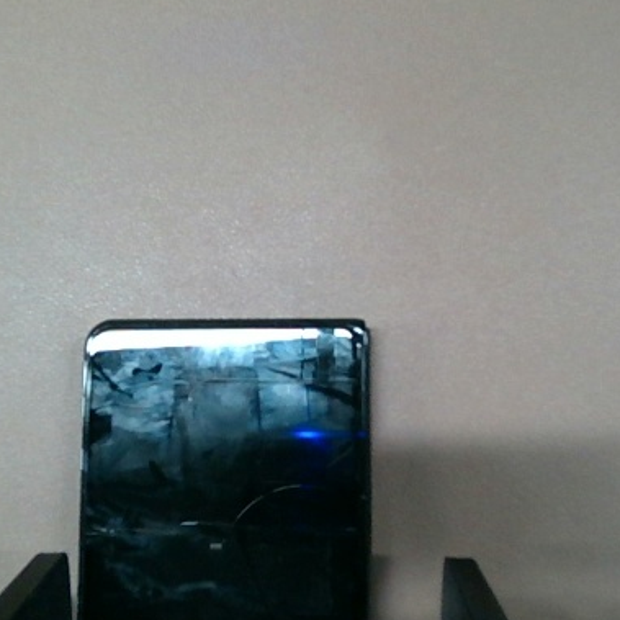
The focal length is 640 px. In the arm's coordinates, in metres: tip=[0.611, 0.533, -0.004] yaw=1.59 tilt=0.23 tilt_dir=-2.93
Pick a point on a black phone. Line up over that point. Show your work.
Black phone: pixel (228, 486)
Where the gripper would land: (261, 573)
Offset right in the picture ~ -0.007 m
Offset up in the picture ~ 0.023 m
Picture right, in the arm's axes = (cos(yaw), sin(yaw)) = (cos(1.59), sin(1.59)) = (-0.019, 1.000)
Picture up, in the arm's axes = (-sin(yaw), cos(yaw)) = (-1.000, -0.019)
Move = offset right * picture right + offset up * picture up = -0.007 * (-0.019, 1.000) + 0.023 * (-1.000, -0.019) = (-0.023, -0.007) m
Target = tip + move = (0.611, 0.533) + (-0.023, -0.007) = (0.588, 0.526) m
Distance to move = sqrt((-0.023)**2 + (-0.007)**2) = 0.024 m
Lined up before moving (within 0.02 m)? 0.024 >= 0.02, so no
